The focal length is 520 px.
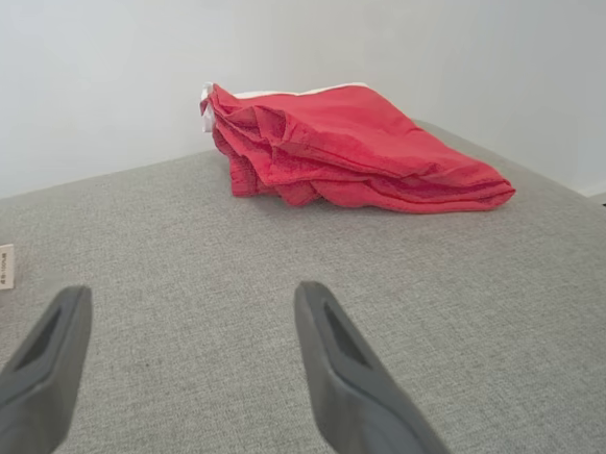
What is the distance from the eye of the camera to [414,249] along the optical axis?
0.292 metres

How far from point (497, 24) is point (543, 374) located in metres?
0.581

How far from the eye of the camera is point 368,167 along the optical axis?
0.309 meters

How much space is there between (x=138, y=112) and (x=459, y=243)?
16.24 inches

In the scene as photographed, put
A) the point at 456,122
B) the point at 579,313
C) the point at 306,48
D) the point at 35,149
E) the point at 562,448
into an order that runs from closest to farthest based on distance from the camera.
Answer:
1. the point at 562,448
2. the point at 579,313
3. the point at 35,149
4. the point at 306,48
5. the point at 456,122

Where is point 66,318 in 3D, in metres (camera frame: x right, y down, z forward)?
(-0.046, 0.017, 0.091)

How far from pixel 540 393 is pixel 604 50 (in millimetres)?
699

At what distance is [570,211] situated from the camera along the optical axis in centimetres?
33.6

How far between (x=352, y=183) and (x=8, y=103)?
414mm

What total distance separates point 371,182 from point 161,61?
1.143 ft

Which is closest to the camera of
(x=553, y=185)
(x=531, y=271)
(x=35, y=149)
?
(x=531, y=271)

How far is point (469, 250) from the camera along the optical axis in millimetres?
291

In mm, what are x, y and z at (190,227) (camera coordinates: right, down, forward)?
(-72, -1, 318)

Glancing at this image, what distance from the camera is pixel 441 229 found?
12.19 inches

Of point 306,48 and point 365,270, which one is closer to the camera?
point 365,270

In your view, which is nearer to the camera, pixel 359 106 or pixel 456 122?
pixel 359 106

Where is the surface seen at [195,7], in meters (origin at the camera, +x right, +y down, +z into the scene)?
(-0.116, -0.235, 0.555)

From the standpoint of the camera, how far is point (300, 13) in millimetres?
599

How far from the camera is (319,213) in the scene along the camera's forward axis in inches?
12.89

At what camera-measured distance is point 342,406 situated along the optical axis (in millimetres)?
81

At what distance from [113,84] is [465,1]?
0.425 m

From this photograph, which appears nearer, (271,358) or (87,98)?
(271,358)

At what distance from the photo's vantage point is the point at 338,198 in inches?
12.52
